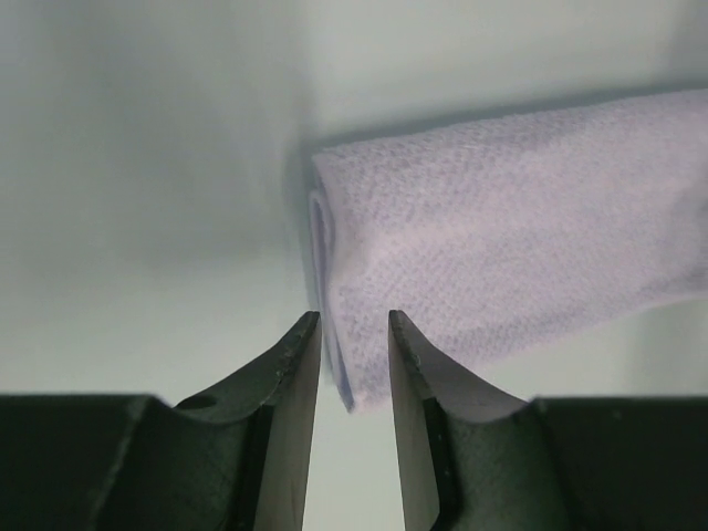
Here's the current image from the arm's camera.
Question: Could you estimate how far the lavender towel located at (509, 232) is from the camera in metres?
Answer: 0.208 meters.

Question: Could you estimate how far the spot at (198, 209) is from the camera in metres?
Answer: 0.152 meters.

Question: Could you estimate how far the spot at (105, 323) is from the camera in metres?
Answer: 0.157 meters.

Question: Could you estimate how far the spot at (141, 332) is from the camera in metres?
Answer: 0.163 meters.

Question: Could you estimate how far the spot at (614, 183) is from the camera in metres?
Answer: 0.219 meters.

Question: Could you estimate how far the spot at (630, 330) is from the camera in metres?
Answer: 0.285 meters.

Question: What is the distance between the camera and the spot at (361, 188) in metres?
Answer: 0.166 meters.

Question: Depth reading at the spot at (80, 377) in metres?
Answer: 0.162 meters.

